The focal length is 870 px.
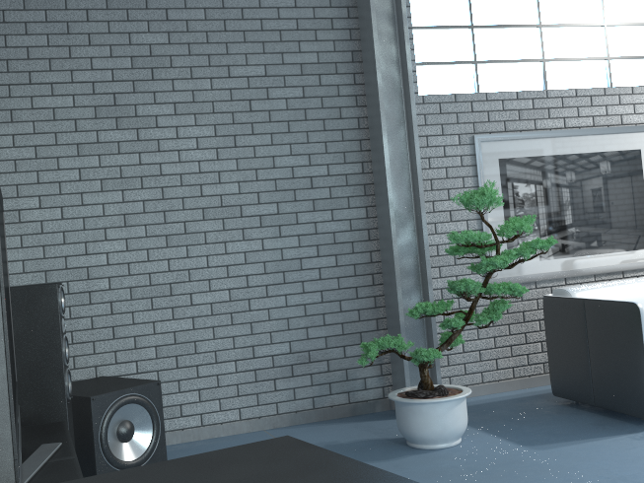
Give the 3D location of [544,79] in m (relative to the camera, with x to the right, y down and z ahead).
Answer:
(1.59, -1.16, 6.28)

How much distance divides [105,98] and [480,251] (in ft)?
7.66

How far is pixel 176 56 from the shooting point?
522 cm

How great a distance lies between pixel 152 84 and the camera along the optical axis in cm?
517

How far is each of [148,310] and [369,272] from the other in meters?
1.42

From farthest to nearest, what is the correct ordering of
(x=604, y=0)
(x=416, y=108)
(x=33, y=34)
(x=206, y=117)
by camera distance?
(x=604, y=0) → (x=416, y=108) → (x=206, y=117) → (x=33, y=34)

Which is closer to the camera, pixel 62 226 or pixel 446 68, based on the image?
pixel 62 226

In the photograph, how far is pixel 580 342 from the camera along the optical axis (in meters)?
5.10

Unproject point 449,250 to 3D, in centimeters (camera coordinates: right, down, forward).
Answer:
(67, 5, 463)

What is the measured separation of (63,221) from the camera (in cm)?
498

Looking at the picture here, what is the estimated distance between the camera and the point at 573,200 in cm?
611

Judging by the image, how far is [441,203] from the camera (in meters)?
5.79

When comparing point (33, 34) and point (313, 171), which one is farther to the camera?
point (313, 171)

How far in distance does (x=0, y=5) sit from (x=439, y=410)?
10.9 feet

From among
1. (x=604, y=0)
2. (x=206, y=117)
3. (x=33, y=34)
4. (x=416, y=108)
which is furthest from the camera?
(x=604, y=0)

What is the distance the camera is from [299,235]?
5455 millimetres

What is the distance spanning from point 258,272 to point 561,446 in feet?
6.56

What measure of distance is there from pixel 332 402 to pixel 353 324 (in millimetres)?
500

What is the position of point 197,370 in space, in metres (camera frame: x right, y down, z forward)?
(-0.74, 0.77, 5.23)

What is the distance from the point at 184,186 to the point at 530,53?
273cm

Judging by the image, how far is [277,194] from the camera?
213 inches

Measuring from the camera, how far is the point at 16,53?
491 centimetres

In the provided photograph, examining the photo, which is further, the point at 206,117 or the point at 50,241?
the point at 206,117
